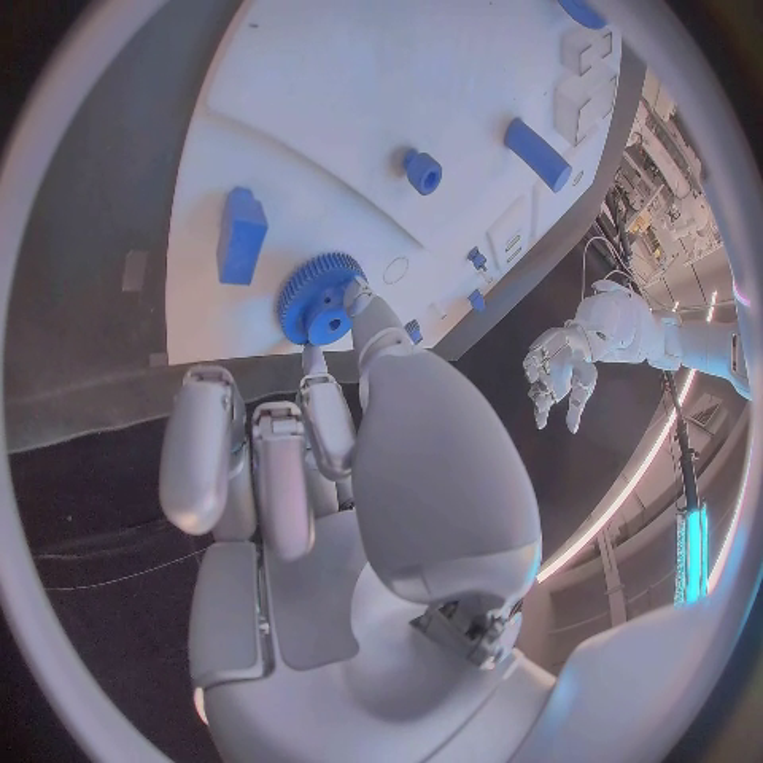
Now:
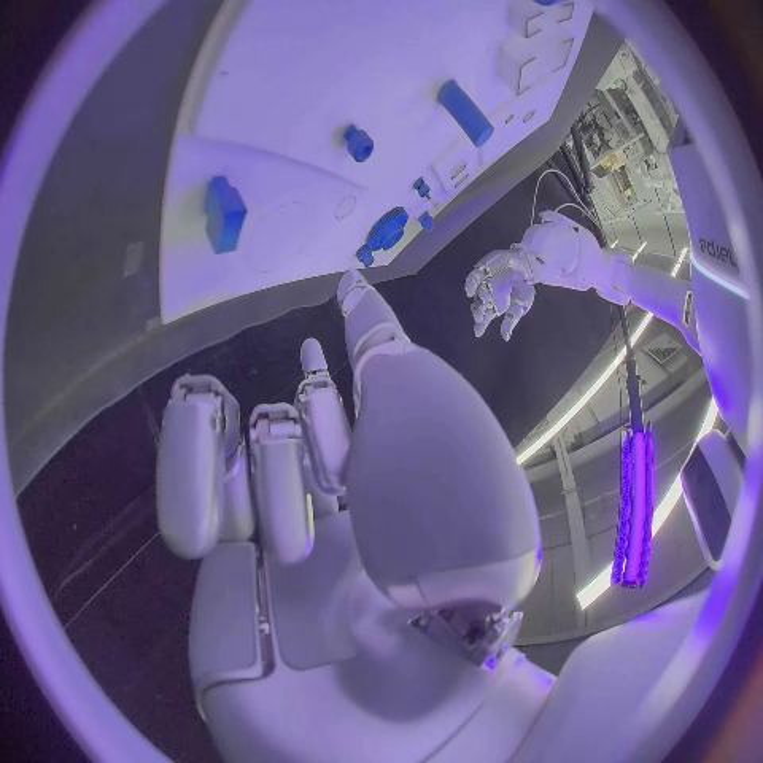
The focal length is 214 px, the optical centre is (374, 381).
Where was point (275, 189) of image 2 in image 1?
[313, 225]
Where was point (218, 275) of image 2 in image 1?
[239, 321]
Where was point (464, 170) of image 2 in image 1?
[519, 242]
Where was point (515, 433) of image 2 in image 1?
[559, 534]
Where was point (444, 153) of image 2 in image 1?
[501, 217]
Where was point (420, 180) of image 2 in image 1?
[475, 250]
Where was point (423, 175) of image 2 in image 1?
[478, 245]
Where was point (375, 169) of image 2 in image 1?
[434, 222]
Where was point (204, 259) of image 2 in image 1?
[216, 295]
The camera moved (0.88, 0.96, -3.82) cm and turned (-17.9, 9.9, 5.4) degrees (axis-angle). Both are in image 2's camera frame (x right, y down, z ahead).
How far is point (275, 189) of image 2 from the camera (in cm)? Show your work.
Same point in image 1: (313, 225)
Lens distortion: too large to triangulate
Estimated depth ~ 10.1 cm
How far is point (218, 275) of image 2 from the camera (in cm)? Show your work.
Same point in image 1: (239, 321)
Lens distortion: too large to triangulate
Estimated depth ~ 12.1 cm
